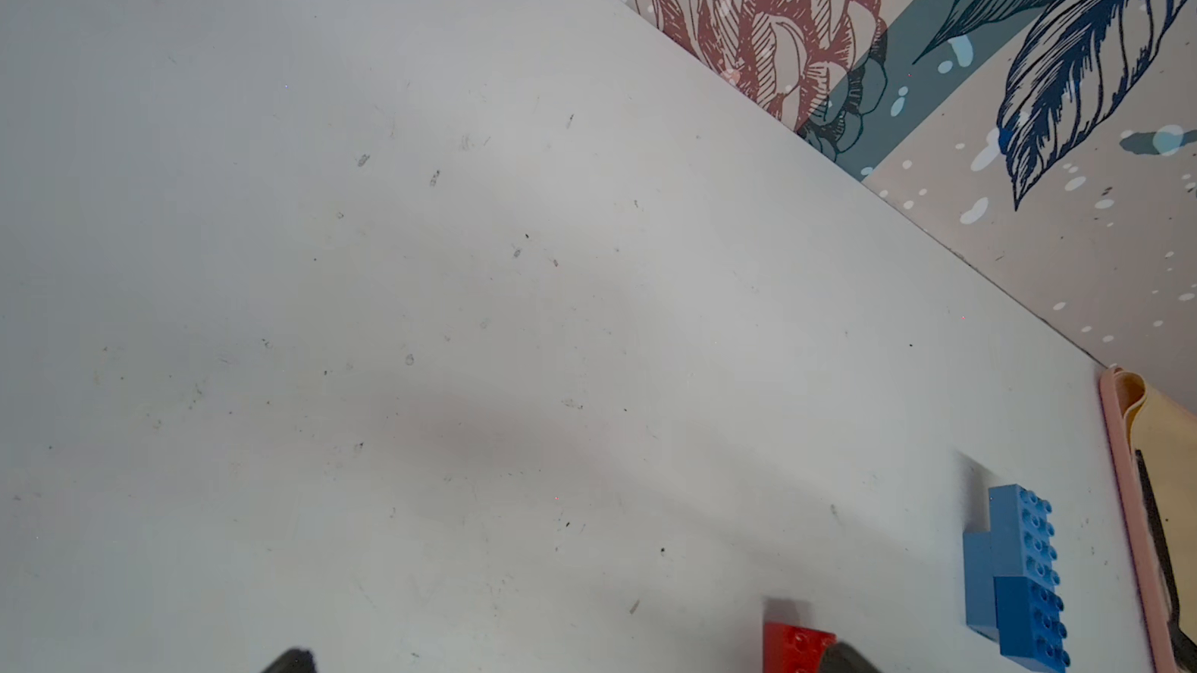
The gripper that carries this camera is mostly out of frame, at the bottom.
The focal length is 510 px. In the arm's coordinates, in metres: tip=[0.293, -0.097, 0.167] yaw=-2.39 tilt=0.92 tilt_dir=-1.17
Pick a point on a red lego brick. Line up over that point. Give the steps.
Red lego brick: at (794, 646)
Spot straight below the gripper: (418, 624)
Error right in the image ≈ 0.199 m
Error up in the image ≈ -0.013 m
Image right, in the arm's axes = (cos(yaw), sin(yaw)) = (cos(-2.39), sin(-2.39)) = (-0.731, -0.683)
Image up, in the arm's axes = (-sin(yaw), cos(yaw)) = (0.683, -0.731)
Move = error right × image right + error up × image up = 0.199 × (-0.731, -0.683) + (-0.013) × (0.683, -0.731) = (-0.154, -0.126) m
New position = tip + move = (0.293, -0.097) + (-0.154, -0.126) = (0.139, -0.223) m
Distance to move = √((-0.154)² + (-0.126)²) = 0.199 m
Lined up to begin with (within 0.02 m)? 0.199 ≥ 0.02, so no
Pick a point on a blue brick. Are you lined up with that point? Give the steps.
Blue brick: at (1027, 608)
Spot straight below the gripper: (418, 624)
Error right in the image ≈ 0.381 m
Error up in the image ≈ 0.004 m
Image right, in the arm's axes = (cos(yaw), sin(yaw)) = (cos(-2.39), sin(-2.39)) = (-0.731, -0.683)
Image up, in the arm's axes = (-sin(yaw), cos(yaw)) = (0.683, -0.731)
Move = error right × image right + error up × image up = 0.381 × (-0.731, -0.683) + 0.004 × (0.683, -0.731) = (-0.276, -0.263) m
New position = tip + move = (0.293, -0.097) + (-0.276, -0.263) = (0.017, -0.360) m
Distance to move = √((-0.276)² + (-0.263)²) = 0.381 m
Lined up (within 0.02 m)? 0.381 ≥ 0.02, so no
